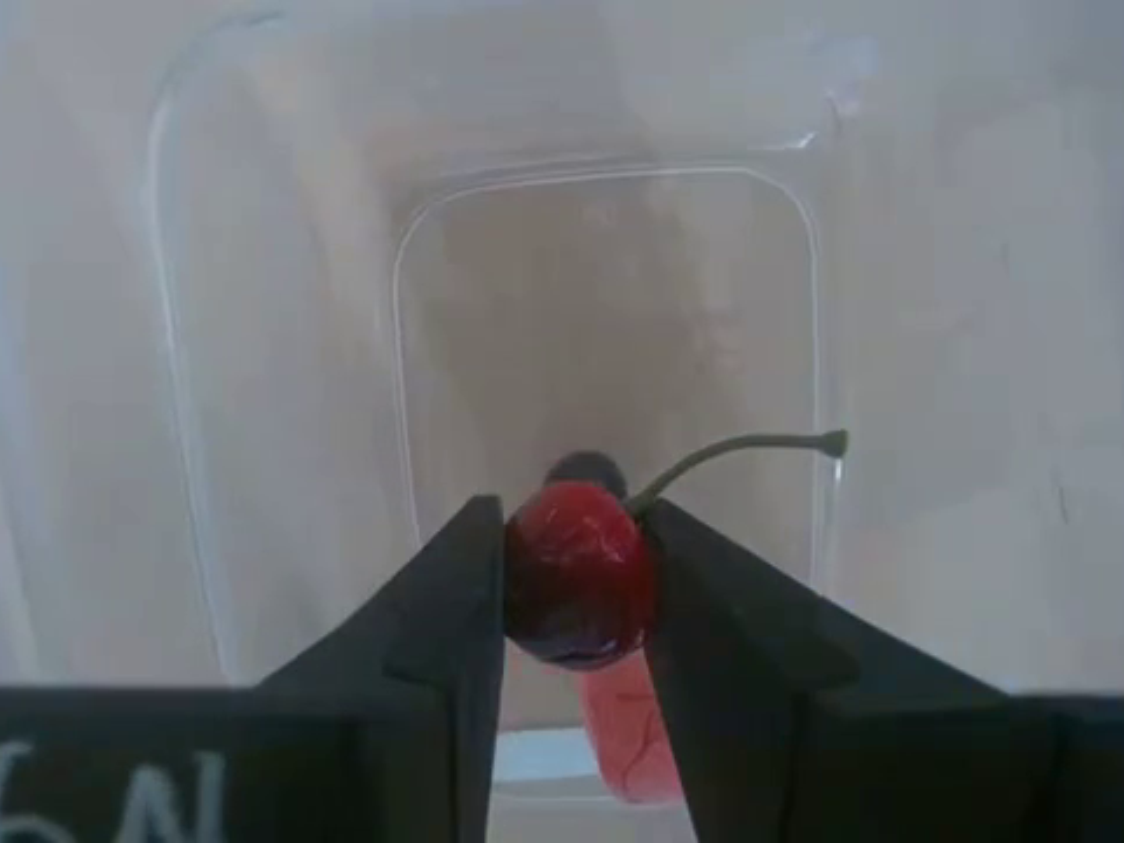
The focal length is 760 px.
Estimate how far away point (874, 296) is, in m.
0.131
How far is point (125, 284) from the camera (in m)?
0.133
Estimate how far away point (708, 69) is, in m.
0.122
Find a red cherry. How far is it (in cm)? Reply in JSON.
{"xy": [572, 574], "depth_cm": 8.9}
